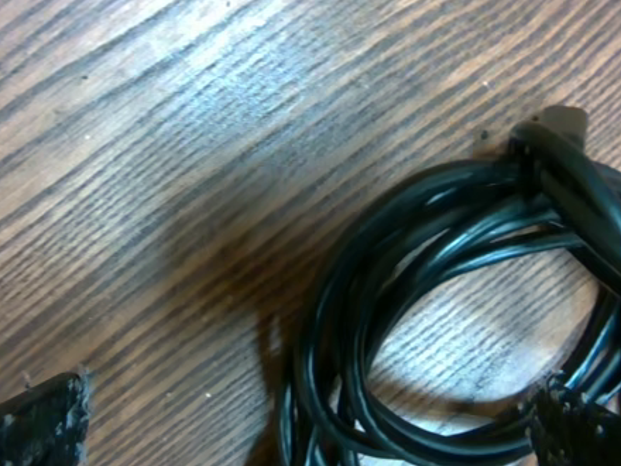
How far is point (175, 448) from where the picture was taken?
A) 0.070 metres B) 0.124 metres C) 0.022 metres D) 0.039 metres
B
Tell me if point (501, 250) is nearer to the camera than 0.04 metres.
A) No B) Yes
A
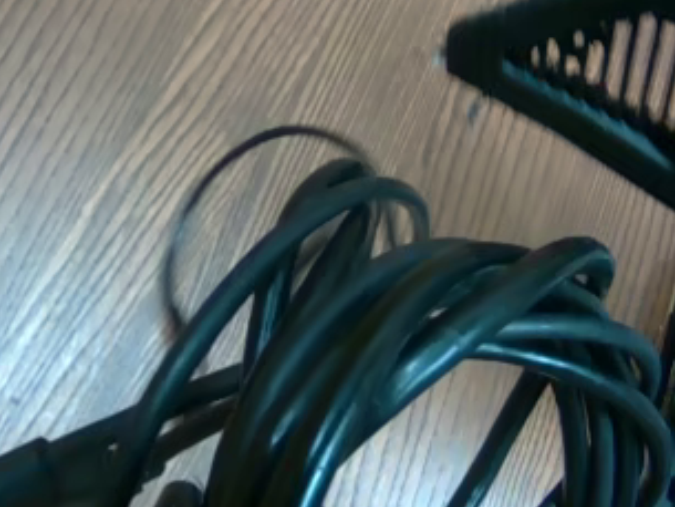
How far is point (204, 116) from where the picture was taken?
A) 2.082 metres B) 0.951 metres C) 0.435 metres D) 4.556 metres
C
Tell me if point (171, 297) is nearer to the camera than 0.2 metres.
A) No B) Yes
A
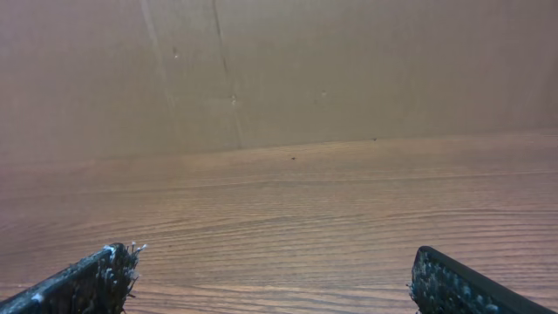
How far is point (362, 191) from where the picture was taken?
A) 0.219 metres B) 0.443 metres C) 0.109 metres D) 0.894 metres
B
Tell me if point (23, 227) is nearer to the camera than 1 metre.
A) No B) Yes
B
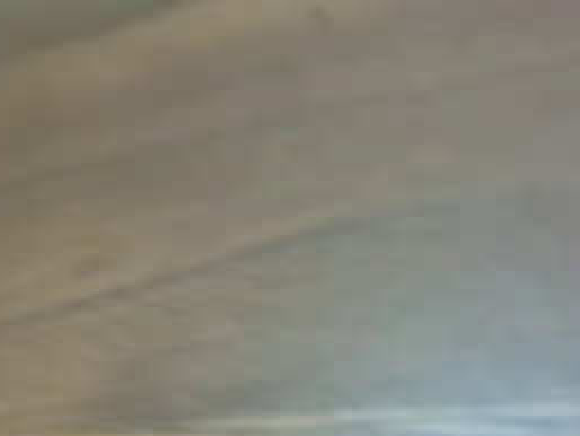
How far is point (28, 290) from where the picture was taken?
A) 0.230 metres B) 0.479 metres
B
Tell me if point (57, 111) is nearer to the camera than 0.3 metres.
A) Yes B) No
B
